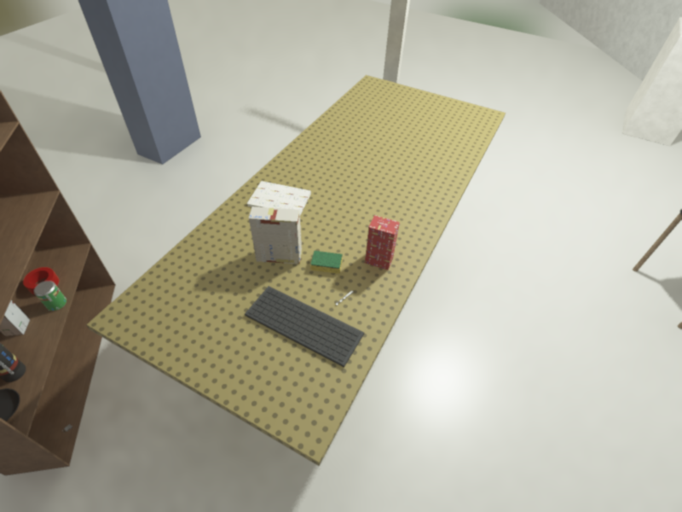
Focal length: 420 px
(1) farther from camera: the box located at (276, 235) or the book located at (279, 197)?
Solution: the book
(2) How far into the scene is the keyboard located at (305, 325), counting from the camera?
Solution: 1.30 metres
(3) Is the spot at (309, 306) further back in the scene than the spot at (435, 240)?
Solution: no
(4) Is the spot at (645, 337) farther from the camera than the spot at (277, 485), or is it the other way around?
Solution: the spot at (645, 337)
